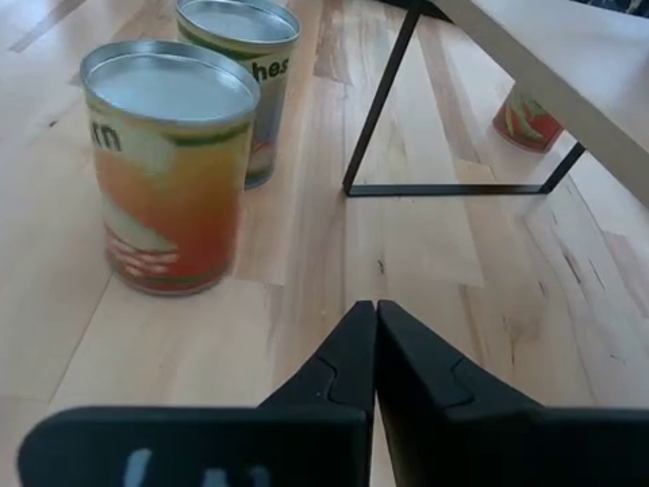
To grasp the orange can, what opening width is needed (centimetres)? Reply in plain English.

About 6.0cm, judging by the image.

Guess the length of the orange can. Use centimetres. Reply in plain English.

around 11.3cm

Which sits closer to the camera, the orange can or the shelf leg, in this frame? Reply in plain English.

The orange can is nearer the lens.

